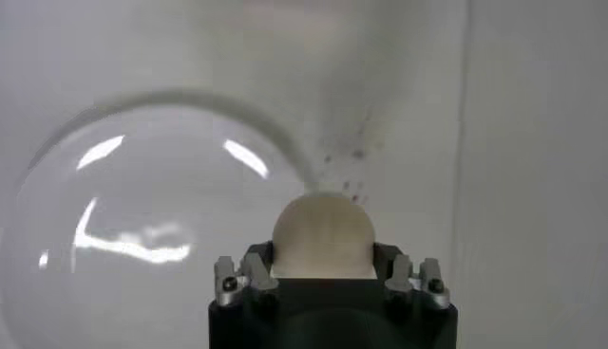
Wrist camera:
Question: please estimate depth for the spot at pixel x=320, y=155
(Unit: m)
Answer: 0.380m or so.

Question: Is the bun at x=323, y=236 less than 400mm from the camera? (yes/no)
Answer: yes

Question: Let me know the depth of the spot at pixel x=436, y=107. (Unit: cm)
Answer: I'd say 41.5cm.

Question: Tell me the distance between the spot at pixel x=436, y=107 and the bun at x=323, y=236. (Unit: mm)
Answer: I'd say 287mm.

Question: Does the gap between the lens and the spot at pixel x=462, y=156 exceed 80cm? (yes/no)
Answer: no

